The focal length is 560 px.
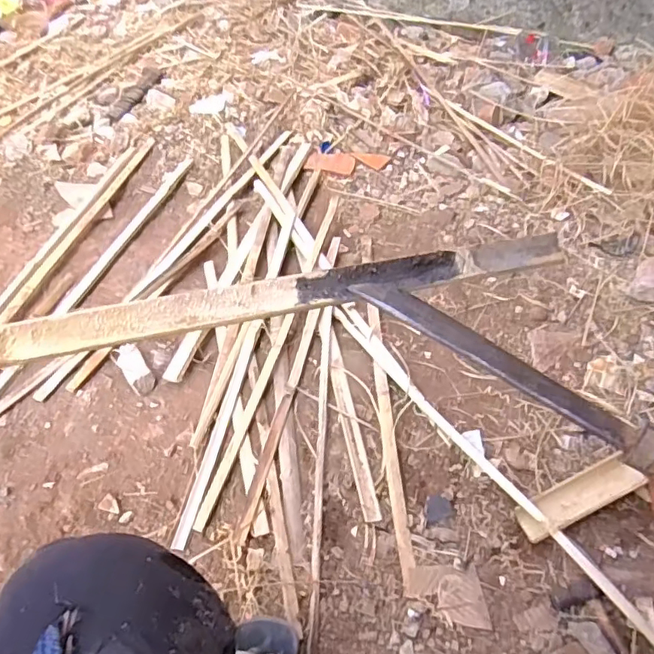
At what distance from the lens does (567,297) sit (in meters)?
1.111

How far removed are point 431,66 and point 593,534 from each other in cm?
131.2

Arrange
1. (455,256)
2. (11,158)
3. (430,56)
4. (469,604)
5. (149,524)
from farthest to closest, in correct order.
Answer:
(430,56) → (11,158) → (149,524) → (469,604) → (455,256)

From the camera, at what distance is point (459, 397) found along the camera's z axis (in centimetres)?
97.4

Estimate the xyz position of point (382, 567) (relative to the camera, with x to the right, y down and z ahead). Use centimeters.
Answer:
(7.7, 33.4, 77.6)

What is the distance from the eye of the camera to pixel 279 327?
1.031 m

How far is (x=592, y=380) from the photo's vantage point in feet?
3.226

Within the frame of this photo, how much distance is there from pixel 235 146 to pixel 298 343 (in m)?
0.674

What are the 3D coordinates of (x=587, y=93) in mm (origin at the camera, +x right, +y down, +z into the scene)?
(678, -608, 1454)

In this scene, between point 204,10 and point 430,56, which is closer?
point 430,56

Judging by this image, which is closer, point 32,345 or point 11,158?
point 32,345

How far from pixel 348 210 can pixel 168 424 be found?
2.088 ft

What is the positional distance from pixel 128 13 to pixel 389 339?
68.93 inches

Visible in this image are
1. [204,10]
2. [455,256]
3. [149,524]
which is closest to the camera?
[455,256]

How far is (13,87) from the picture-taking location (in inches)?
67.45

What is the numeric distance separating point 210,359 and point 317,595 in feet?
1.457

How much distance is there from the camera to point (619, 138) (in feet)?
4.198

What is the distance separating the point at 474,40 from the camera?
179.6cm

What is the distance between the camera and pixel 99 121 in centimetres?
153.6

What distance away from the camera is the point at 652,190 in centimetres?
120.2

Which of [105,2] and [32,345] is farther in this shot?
[105,2]

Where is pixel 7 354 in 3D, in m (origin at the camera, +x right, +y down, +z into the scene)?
(-0.206, 0.018, 0.360)

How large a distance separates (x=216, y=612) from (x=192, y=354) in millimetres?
636
